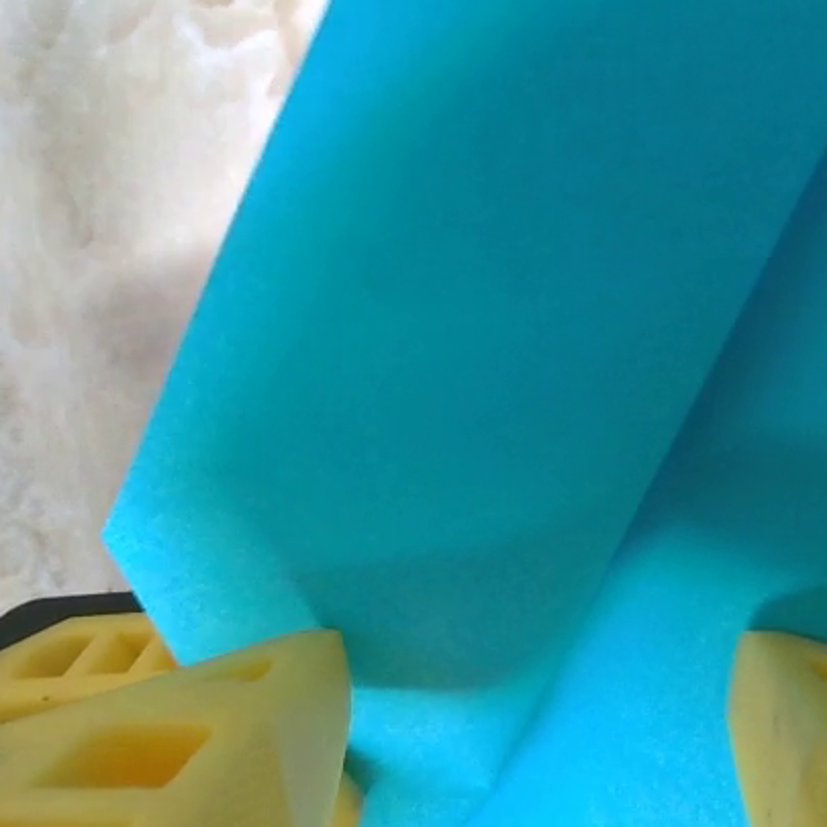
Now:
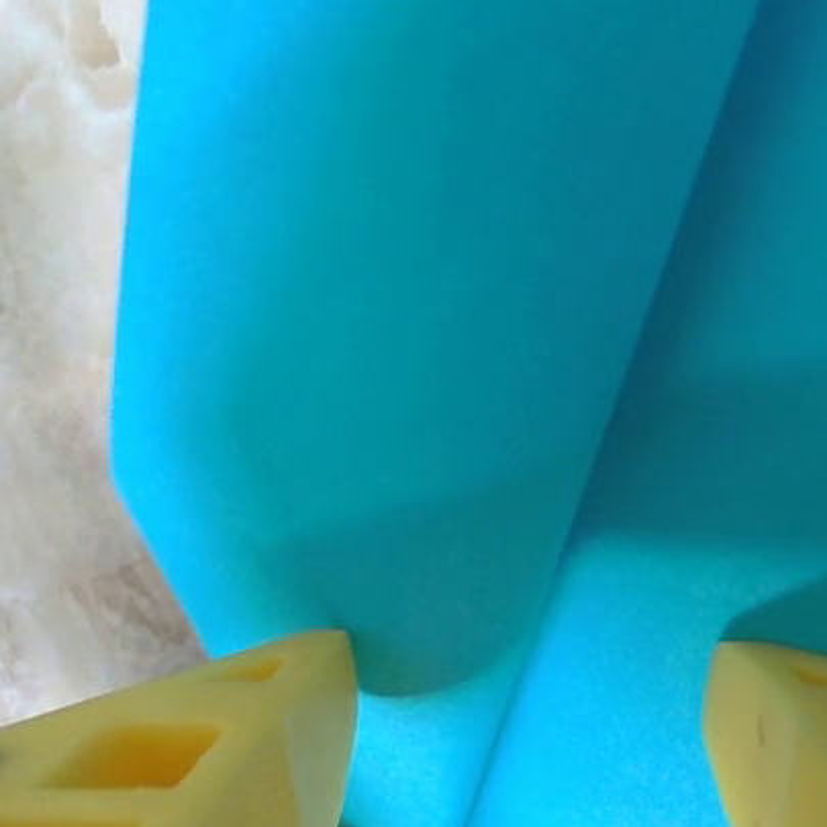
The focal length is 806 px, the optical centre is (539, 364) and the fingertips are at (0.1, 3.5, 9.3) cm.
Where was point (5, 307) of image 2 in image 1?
[94, 237]
